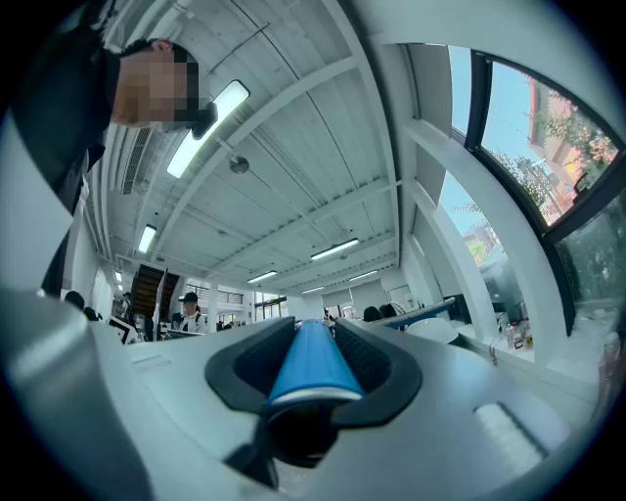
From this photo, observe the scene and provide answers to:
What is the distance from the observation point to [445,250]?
1404 mm

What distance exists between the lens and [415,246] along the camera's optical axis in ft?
9.789

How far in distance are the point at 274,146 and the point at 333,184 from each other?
1.015 m

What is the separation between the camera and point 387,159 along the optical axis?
162.5cm

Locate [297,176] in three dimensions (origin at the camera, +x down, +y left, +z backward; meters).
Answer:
(-0.966, 0.256, -1.937)

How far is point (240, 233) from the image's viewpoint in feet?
9.085

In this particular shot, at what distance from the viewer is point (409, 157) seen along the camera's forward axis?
1.462 metres

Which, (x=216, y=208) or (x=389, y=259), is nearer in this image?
(x=216, y=208)

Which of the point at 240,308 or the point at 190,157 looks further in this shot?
the point at 240,308

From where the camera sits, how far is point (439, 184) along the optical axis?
123.3cm

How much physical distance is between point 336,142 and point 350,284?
13.172ft

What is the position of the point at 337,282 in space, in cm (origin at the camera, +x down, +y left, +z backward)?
(114.6, -68.5, -454.5)

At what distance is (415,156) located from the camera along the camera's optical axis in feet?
4.734

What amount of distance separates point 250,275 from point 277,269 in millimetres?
836

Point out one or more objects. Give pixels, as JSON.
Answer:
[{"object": "blue handle", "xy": [309, 360]}]

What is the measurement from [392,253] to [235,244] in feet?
14.125

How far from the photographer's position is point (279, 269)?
4.399 meters

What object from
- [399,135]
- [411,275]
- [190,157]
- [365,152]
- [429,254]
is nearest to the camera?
[190,157]
